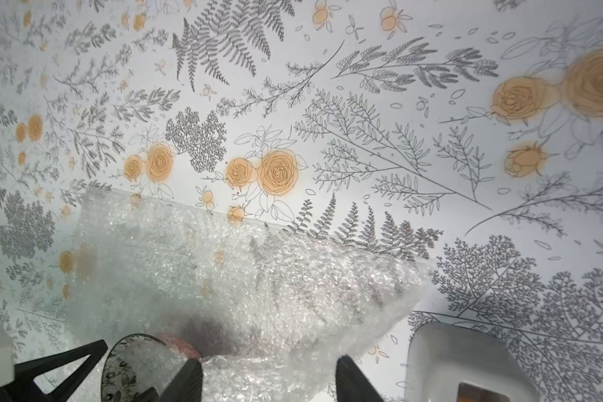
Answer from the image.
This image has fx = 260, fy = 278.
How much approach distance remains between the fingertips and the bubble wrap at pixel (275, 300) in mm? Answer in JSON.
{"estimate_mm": 123}
